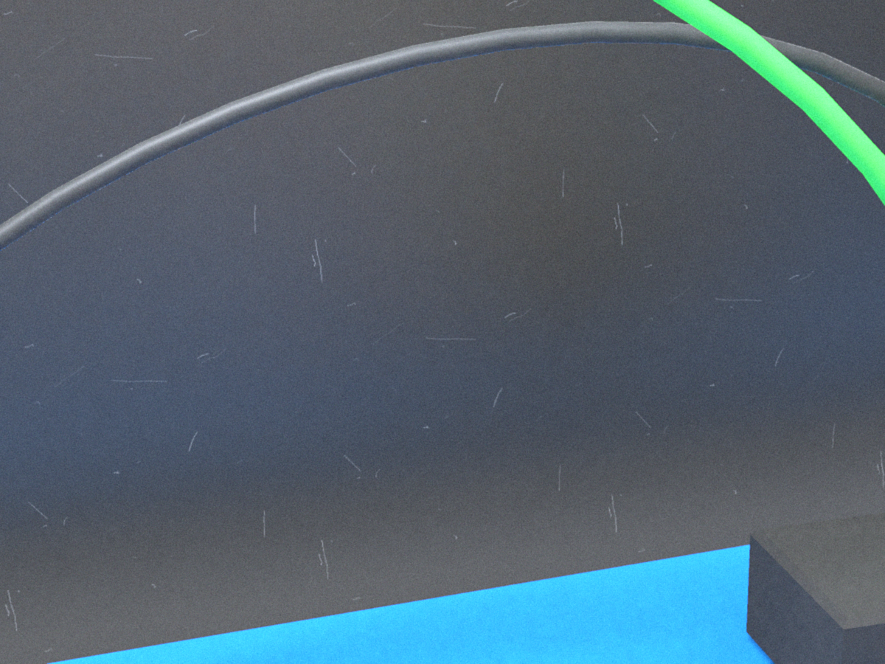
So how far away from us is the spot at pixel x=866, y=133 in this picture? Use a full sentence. The distance from the camera to the spot at pixel x=866, y=133 comes out to 79.8 centimeters.
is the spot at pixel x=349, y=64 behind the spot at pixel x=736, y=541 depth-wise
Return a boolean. False
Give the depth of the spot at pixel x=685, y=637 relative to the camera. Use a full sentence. The spot at pixel x=685, y=637 is at a depth of 71.0 centimeters.
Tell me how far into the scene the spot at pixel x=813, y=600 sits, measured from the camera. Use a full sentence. The depth at the spot at pixel x=813, y=600 is 66.2 centimeters.
